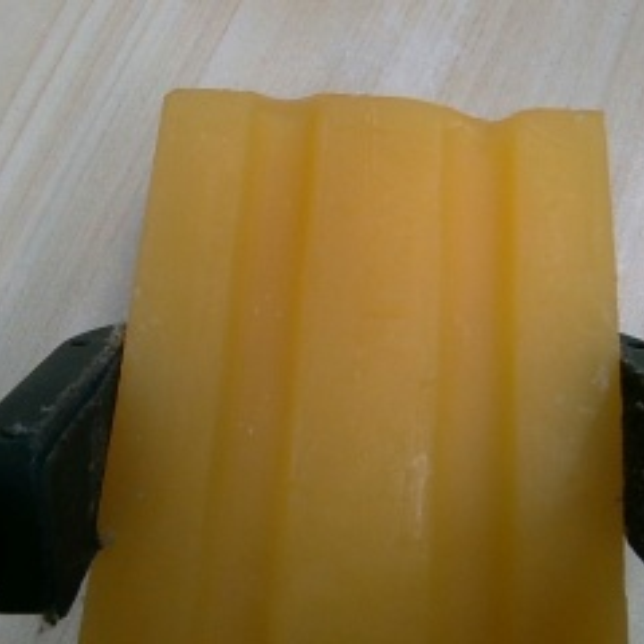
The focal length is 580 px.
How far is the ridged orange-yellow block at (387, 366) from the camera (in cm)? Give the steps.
Actual span: about 6.4 cm
Opposite edges: (124, 366), (618, 366)
Span in pixels = 618 - 124 = 494 px
Depth = focal length * actual span / span in pixels = 580 * 6.4 / 494 = 7.5 cm
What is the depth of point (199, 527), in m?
0.071
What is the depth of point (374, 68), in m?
0.129
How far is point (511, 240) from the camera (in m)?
0.077
